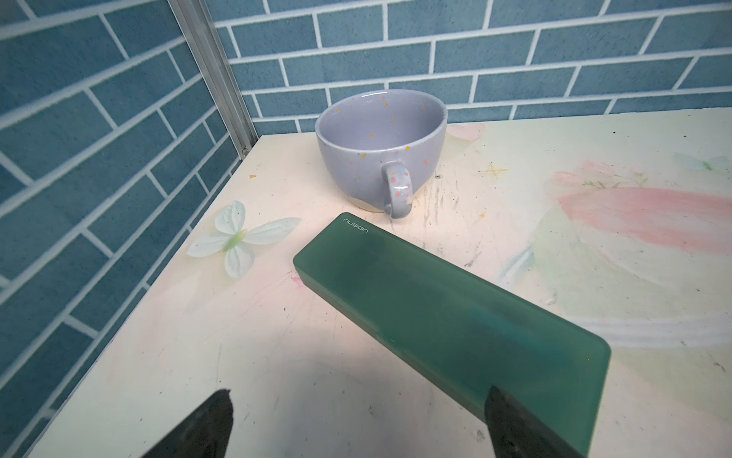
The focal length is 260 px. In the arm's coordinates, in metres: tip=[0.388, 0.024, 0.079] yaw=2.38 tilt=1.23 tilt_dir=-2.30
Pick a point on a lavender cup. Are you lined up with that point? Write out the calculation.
Lavender cup: pixel (348, 170)
Going straight down, the gripper lands at: (372, 426)
Gap right in the image ≈ -0.012 m
Gap up in the image ≈ 0.166 m
Image right, in the arm's axes = (cos(yaw), sin(yaw)) = (cos(2.38), sin(2.38)) = (-0.724, 0.690)
Image up, in the arm's axes = (-sin(yaw), cos(yaw)) = (-0.690, -0.724)
Move = gap right * image right + gap up * image up = -0.012 * (-0.724, 0.690) + 0.166 * (-0.690, -0.724) = (-0.106, -0.128) m
Target = tip + move = (0.388, 0.024) + (-0.106, -0.128) = (0.282, -0.104) m
Length of the move = sqrt((-0.106)^2 + (-0.128)^2) = 0.166 m
Lined up (within 0.02 m)? 0.166 >= 0.02, so no
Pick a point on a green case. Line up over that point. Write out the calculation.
Green case: pixel (436, 308)
Going straight down, the gripper lands at: (372, 426)
Gap right in the image ≈ 0.048 m
Gap up in the image ≈ 0.060 m
Image right, in the arm's axes = (cos(yaw), sin(yaw)) = (cos(2.38), sin(2.38)) = (-0.724, 0.690)
Image up, in the arm's axes = (-sin(yaw), cos(yaw)) = (-0.690, -0.724)
Move = gap right * image right + gap up * image up = 0.048 * (-0.724, 0.690) + 0.060 * (-0.690, -0.724) = (-0.076, -0.010) m
Target = tip + move = (0.388, 0.024) + (-0.076, -0.010) = (0.312, 0.014) m
Length of the move = sqrt((-0.076)^2 + (-0.010)^2) = 0.077 m
Lined up before moving (within 0.02 m)? 0.077 >= 0.02, so no
